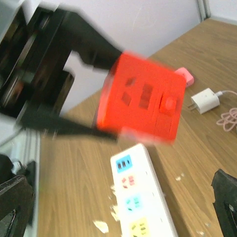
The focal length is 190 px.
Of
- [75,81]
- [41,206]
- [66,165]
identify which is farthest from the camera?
[75,81]

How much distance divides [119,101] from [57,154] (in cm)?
47.0

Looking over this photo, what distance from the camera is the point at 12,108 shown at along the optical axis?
0.497 ft

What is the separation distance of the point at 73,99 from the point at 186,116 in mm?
445

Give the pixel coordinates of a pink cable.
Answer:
(233,117)

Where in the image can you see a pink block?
[185,76]

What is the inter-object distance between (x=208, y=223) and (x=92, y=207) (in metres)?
0.22

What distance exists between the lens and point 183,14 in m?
0.67

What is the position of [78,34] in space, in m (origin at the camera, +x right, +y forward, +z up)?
(-0.032, 0.154, 0.067)

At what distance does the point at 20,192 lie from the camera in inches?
3.30

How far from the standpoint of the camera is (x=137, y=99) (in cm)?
14.6

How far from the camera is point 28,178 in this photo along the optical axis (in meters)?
0.54

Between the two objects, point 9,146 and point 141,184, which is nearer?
point 141,184

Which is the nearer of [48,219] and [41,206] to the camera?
[48,219]

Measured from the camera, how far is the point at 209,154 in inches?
13.50

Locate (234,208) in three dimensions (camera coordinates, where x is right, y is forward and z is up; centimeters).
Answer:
(4.9, 7.9, -3.8)

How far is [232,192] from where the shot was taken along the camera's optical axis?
7.9 cm

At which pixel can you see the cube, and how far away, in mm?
(143, 101), 148 mm

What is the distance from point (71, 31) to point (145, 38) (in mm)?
582

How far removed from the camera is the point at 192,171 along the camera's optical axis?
1.111 ft
